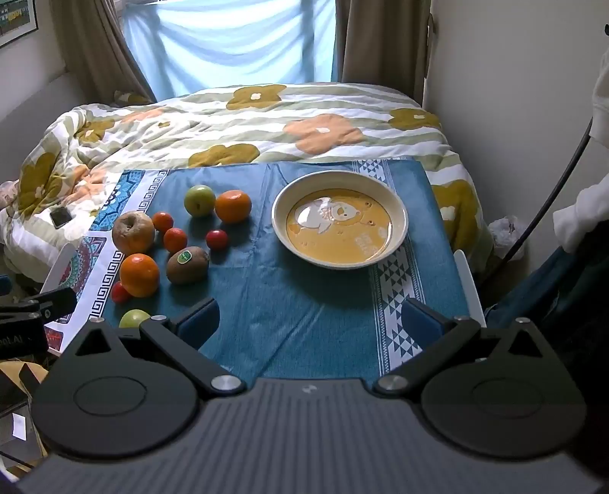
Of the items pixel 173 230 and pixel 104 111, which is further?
pixel 104 111

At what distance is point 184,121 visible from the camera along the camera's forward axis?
3.626ft

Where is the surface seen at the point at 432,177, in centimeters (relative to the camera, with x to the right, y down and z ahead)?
(38.0, -17.2, 79.3)

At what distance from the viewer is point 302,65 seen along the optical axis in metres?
1.50

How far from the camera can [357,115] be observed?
3.534ft

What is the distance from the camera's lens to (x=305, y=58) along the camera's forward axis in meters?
1.47

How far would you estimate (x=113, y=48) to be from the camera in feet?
3.71

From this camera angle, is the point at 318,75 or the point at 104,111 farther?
the point at 318,75

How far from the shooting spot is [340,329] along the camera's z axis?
1.068 ft

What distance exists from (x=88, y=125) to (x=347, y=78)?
1457mm

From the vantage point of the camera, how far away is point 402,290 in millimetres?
358

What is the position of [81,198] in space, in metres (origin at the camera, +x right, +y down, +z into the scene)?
(-0.855, -0.134, 0.817)

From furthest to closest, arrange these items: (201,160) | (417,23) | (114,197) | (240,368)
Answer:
(417,23) > (201,160) > (114,197) > (240,368)

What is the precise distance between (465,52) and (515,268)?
0.90m

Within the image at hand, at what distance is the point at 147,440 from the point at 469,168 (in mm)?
1292

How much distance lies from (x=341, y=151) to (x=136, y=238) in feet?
2.35

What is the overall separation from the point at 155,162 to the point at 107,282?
0.71 metres

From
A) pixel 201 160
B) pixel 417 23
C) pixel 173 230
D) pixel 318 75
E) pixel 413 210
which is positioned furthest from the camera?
pixel 318 75

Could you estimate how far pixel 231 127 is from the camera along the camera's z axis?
104.5 centimetres

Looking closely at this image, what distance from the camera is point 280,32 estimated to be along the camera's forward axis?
52.58 inches

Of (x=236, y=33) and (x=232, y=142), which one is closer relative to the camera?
(x=232, y=142)

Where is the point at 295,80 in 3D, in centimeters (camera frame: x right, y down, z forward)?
(-7.2, -94.5, 156.9)

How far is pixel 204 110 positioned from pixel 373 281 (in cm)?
117.7
